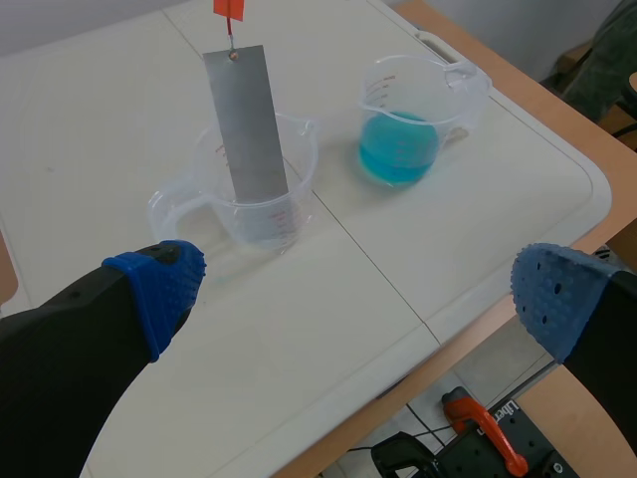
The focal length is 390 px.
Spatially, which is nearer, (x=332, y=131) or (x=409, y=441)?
(x=332, y=131)

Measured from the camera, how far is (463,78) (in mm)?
356

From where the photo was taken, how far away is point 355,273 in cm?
33.6

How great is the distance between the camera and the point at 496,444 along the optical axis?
1.490 ft

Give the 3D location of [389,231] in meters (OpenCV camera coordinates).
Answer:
(0.062, -0.014, 0.359)

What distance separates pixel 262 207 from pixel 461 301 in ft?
0.600

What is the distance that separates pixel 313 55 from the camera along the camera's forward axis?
48.5 cm

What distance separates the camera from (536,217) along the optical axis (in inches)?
14.72

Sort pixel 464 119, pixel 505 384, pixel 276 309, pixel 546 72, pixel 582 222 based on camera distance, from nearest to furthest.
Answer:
pixel 276 309 → pixel 582 222 → pixel 464 119 → pixel 505 384 → pixel 546 72

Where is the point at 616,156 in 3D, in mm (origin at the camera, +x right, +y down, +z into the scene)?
(544, -166, 714)

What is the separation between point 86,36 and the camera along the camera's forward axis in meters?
0.483

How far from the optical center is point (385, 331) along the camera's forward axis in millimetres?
311

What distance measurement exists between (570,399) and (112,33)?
2.499 ft

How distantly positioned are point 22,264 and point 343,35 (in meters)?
0.444

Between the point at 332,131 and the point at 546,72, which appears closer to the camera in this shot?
the point at 332,131

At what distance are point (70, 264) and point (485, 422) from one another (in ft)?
1.538

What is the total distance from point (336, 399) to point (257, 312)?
0.091 meters

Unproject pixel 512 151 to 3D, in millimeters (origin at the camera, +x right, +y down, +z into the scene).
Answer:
(204, -102, 417)

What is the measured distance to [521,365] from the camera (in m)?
1.219

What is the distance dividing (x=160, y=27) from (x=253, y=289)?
392 mm

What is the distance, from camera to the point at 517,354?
1.237 metres

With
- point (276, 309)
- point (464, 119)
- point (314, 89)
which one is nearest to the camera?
point (276, 309)

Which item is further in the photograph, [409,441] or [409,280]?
[409,441]
